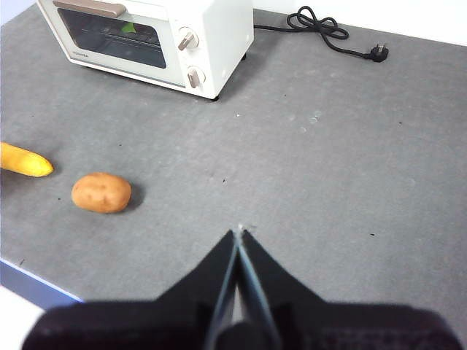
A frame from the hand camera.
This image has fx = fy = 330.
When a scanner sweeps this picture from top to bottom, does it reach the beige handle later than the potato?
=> no
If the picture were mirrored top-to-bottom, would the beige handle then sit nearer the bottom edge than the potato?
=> yes
